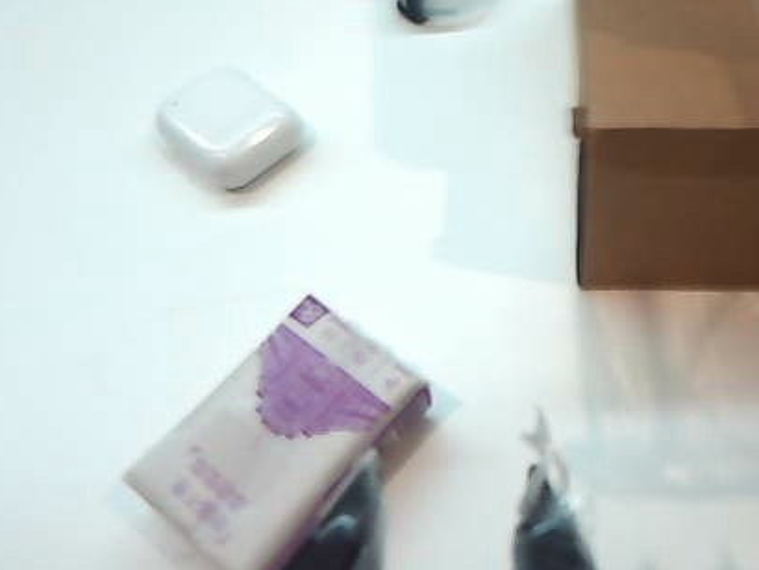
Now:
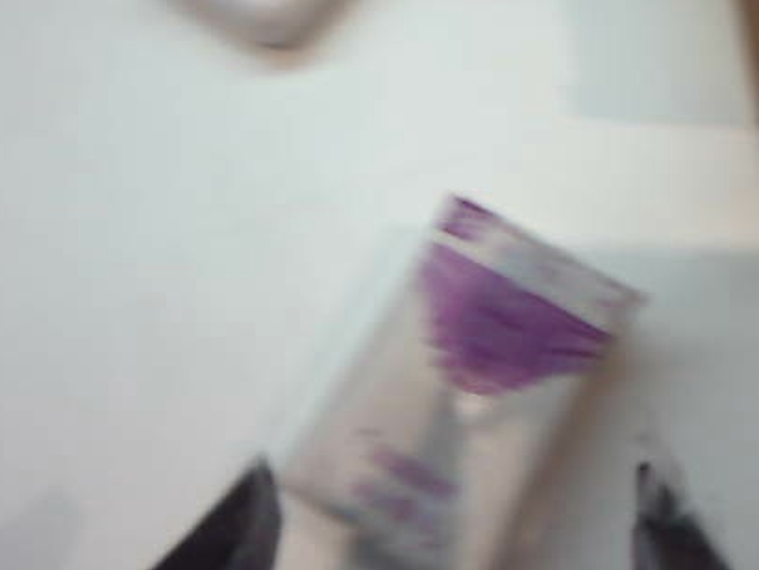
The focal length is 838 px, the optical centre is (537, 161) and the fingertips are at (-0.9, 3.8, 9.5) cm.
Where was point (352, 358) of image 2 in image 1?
[200, 396]
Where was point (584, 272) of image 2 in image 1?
[387, 362]
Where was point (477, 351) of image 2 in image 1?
[287, 403]
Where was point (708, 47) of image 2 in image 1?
[548, 221]
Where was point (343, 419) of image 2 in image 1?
[184, 439]
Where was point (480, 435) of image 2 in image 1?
[273, 464]
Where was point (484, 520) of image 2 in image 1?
[262, 528]
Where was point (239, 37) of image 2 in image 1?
[208, 182]
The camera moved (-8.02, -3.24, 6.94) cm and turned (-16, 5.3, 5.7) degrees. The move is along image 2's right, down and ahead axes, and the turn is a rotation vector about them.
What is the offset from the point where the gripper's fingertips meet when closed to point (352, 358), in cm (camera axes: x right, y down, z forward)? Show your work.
Match in image 1: (200, 396)
Lens distortion: small
Without the rotation = (200, 396) rotated by (16, -5.3, -5.7) degrees = (137, 196)
Disparity in x = 137 - 352 = -215 px
Pixels from centre = 137 - 537 = -400 px
Depth = (focal length * move right - pixels from centre * move ahead) / disparity = (838 * (-8.02) - (-400) * 6.94) / (-215) = (-6720.76 - (-2776)) / (-215) = -3944.76 / (-215) = 18.3 cm
Right of the camera = (x - centre x) * depth / focal length = (352 - 537) * 18.3 / 838 = -4.0 cm
Down from the camera = (y - centre y) * depth / focal length = (358 - 161) * 18.3 / 838 = 4.3 cm
From the fingertips = (right, down, depth) - fingertips = (-4.0, 4.3, 18.3) - (-0.9, 3.8, 9.5) = (-3.1, 0.5, 8.8) cm
Between the fingers? no
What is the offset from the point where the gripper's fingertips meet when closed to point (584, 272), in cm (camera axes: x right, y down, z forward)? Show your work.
Match in image 1: (387, 362)
Lens distortion: small
Without the rotation = (387, 362) rotated by (16, -5.3, -5.7) degrees = (320, 144)
Disparity in x = 320 - 584 = -264 px
Pixels from centre = 320 - 537 = -217 px
Depth = (focal length * move right - pixels from centre * move ahead) / disparity = (838 * (-8.02) - (-217) * 6.94) / (-264) = (-6720.76 - (-1505.98)) / (-264) = -5214.78 / (-264) = 19.8 cm
Right of the camera = (x - centre x) * depth / focal length = (584 - 537) * 19.8 / 838 = 1.1 cm
Down from the camera = (y - centre y) * depth / focal length = (272 - 161) * 19.8 / 838 = 2.6 cm
From the fingertips = (right, down, depth) - fingertips = (1.1, 2.6, 19.8) - (-0.9, 3.8, 9.5) = (2.0, -1.2, 10.3) cm
Between the fingers? no
